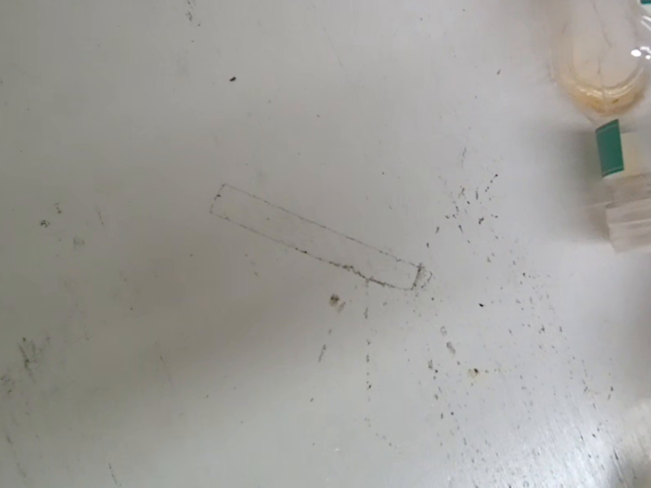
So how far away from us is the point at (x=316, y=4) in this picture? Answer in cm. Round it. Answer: About 23 cm.
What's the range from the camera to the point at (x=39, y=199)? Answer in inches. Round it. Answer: The depth is 9 in.
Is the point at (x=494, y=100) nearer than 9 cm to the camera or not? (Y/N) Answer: N
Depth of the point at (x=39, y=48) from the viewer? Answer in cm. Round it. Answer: 23 cm, roughly.
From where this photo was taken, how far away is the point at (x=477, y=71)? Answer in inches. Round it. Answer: The point at (x=477, y=71) sits about 9 in away.
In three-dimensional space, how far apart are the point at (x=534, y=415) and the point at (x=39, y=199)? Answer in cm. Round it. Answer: The distance is about 20 cm.
